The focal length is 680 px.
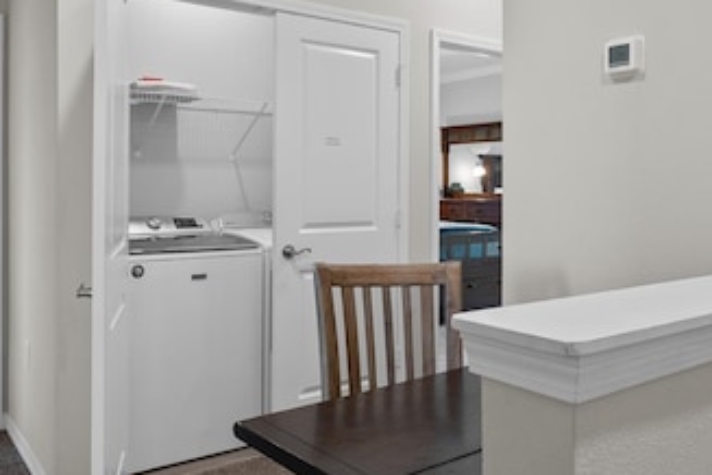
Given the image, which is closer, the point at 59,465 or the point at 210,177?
the point at 59,465

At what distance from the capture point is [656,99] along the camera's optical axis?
2.01m

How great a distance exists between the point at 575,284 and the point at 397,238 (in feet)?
4.10

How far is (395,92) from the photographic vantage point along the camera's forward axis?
3341mm

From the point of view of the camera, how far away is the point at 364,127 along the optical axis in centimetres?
325

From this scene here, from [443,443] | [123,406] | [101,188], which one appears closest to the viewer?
[443,443]

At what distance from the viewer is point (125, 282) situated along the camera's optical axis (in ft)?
7.79

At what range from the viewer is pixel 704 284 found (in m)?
1.14

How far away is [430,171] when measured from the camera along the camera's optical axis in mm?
3470

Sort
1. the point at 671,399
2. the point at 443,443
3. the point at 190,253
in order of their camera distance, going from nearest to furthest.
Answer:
the point at 671,399 → the point at 443,443 → the point at 190,253

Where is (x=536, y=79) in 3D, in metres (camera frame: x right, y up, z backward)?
(0.61, 0.54, -2.36)

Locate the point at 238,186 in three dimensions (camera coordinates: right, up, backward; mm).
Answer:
(-704, 308, -3968)

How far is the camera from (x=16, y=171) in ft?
9.87

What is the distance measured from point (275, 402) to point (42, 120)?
155 centimetres

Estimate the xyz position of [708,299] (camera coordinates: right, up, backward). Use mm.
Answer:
(478, -81, -990)

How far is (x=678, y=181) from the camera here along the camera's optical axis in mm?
1963

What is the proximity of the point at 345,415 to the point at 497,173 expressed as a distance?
19.6 ft

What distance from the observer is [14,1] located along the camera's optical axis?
300 cm

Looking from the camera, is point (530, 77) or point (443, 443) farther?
point (530, 77)

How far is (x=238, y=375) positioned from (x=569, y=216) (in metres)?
1.58

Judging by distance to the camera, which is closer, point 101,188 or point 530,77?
point 101,188

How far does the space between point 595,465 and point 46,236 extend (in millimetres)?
2322

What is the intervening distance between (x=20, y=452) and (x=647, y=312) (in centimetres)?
289
